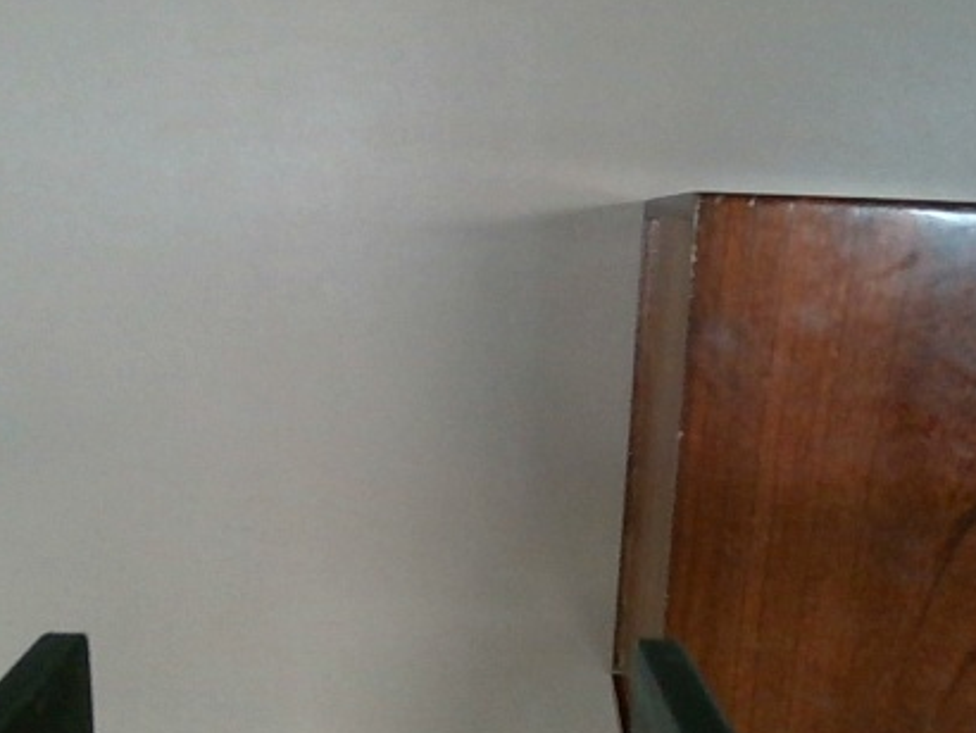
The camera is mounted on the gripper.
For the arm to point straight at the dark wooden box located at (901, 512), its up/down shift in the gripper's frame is 4.2 cm down.
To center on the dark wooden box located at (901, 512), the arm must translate right.
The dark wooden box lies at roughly 42.6 cm from the camera.
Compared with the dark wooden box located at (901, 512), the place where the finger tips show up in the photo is lower.
